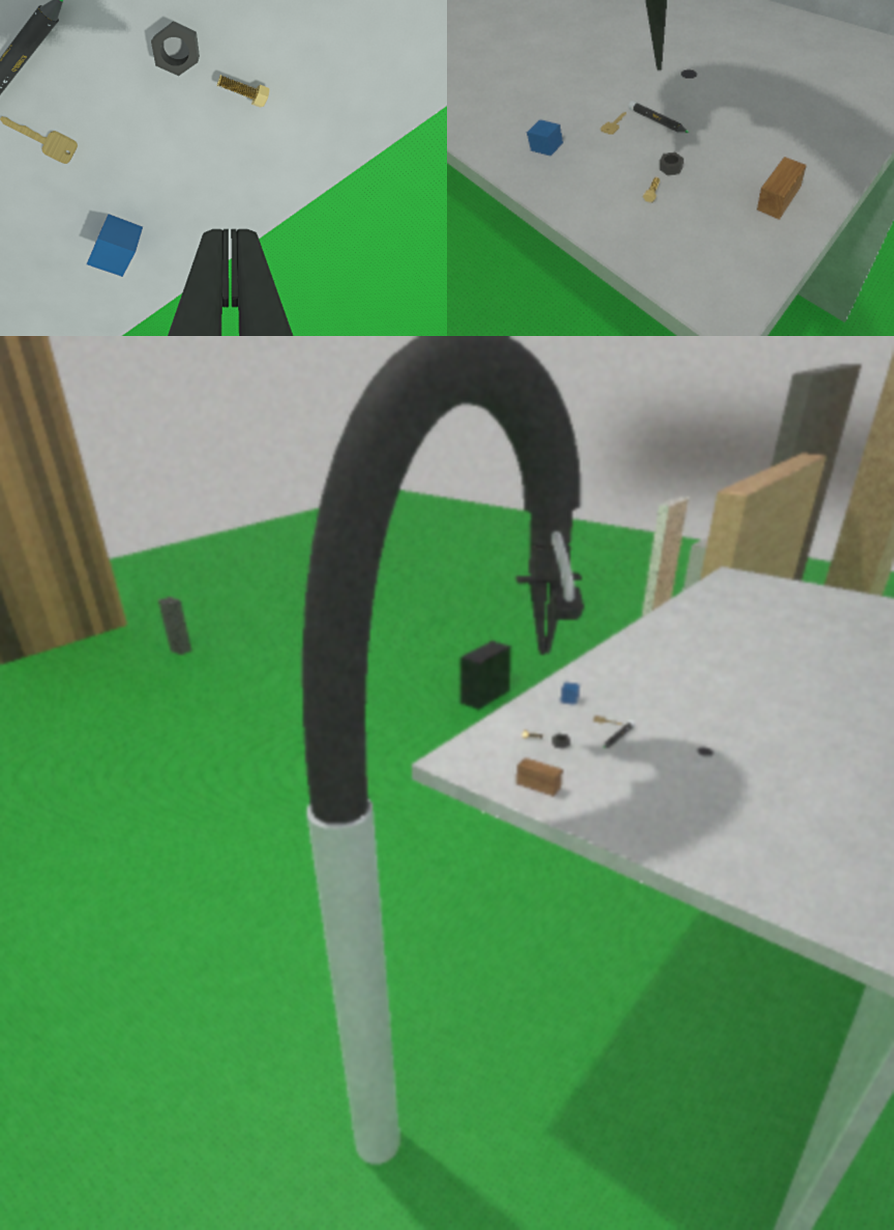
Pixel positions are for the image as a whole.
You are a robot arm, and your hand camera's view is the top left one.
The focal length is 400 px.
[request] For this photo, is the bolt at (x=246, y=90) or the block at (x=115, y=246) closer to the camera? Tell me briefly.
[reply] The nearer one is the bolt.
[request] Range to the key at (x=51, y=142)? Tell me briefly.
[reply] 0.285 metres.
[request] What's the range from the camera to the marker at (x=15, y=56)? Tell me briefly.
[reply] Approximately 0.244 metres.
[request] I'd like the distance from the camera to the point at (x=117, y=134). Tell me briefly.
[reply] 0.283 metres, roughly.
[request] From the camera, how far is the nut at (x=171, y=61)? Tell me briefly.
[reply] That's 0.248 metres.
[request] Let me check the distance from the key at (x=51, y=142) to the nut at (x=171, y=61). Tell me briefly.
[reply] The distance is about 0.106 metres.
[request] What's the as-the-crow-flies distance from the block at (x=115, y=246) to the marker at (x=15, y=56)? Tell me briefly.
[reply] The distance is about 0.142 metres.
